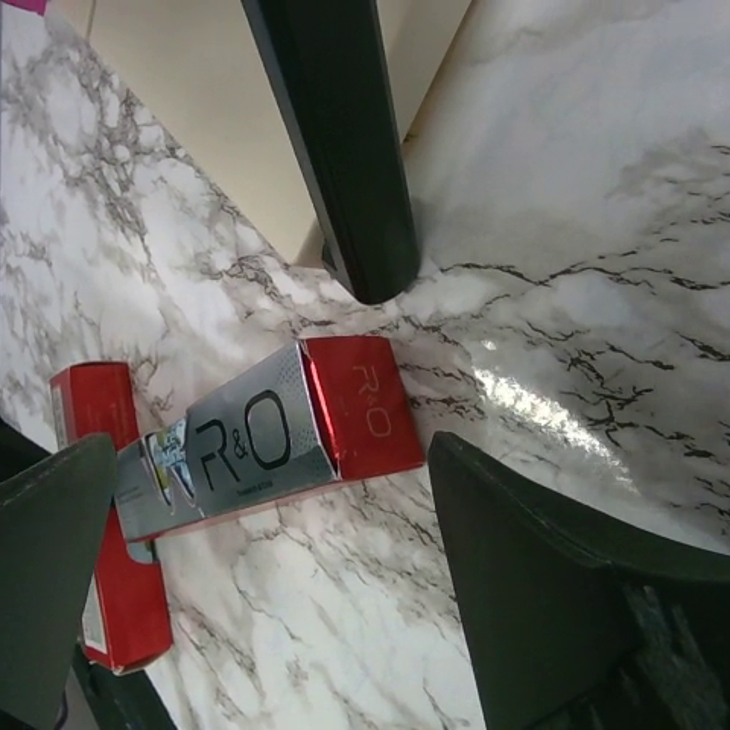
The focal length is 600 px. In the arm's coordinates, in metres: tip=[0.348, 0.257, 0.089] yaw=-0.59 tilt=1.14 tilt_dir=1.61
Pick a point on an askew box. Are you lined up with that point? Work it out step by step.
Askew box: pixel (317, 417)
Going straight down, the gripper lands at: (452, 419)
Error right in the image ≈ -0.019 m
Error up in the image ≈ 0.003 m
Image right, in the arm's axes = (cos(yaw), sin(yaw)) = (cos(-0.59), sin(-0.59)) = (0.831, -0.556)
Image up, in the arm's axes = (-sin(yaw), cos(yaw)) = (0.556, 0.831)
Move = error right · image right + error up · image up = -0.019 · (0.831, -0.556) + 0.003 · (0.556, 0.831) = (-0.014, 0.013) m
New position = tip + move = (0.348, 0.257) + (-0.014, 0.013) = (0.334, 0.270) m
Distance to move = √((-0.014)² + 0.013²) = 0.019 m
Lined up (within 0.02 m)? 0.019 < 0.02, so yes
